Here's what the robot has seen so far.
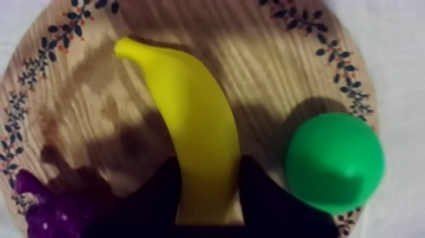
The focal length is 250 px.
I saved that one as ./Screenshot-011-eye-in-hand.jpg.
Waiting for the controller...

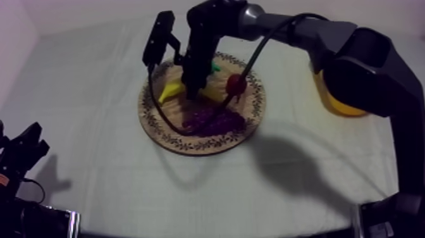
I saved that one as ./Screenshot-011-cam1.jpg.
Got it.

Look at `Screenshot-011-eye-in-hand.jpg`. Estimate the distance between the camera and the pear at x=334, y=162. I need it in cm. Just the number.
11.6
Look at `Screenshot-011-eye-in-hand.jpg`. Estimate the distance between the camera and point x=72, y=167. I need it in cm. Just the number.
14.7
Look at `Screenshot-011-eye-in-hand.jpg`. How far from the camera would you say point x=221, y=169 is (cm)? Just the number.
12.3
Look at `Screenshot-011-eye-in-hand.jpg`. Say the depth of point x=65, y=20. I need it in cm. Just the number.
12.3
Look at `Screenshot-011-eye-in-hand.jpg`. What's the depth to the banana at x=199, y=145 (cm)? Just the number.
12.0
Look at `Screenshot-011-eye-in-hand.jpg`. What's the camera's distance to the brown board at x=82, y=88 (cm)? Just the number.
13.8
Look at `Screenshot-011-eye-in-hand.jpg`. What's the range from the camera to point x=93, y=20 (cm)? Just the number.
12.7
